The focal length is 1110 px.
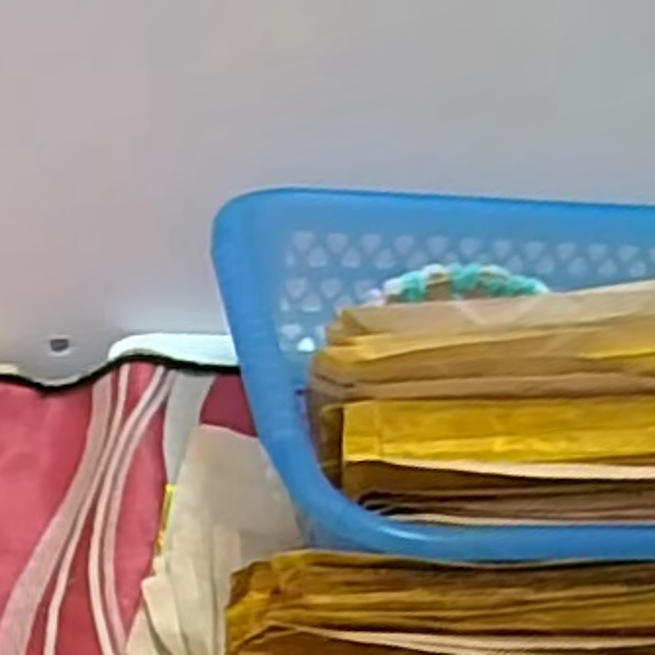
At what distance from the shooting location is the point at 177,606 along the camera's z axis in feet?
1.27

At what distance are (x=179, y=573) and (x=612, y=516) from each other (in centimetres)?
15.3

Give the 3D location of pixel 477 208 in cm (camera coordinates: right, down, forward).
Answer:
(6.8, -5.2, 53.2)

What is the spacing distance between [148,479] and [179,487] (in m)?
0.02

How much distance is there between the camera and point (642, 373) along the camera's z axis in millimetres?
362

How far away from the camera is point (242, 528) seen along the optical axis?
42.2 cm

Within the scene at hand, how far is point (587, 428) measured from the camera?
37.2cm

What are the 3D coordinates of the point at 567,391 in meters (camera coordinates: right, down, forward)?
(0.077, 0.022, 0.368)

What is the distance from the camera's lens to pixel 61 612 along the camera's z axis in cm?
40.2

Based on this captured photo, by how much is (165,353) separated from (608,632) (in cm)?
26.3

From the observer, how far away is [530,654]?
0.33m

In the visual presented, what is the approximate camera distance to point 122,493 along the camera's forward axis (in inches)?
17.94

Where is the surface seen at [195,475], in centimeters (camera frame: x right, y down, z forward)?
(-5.5, 6.1, 45.3)

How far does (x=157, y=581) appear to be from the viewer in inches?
15.70

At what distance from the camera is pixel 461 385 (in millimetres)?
370
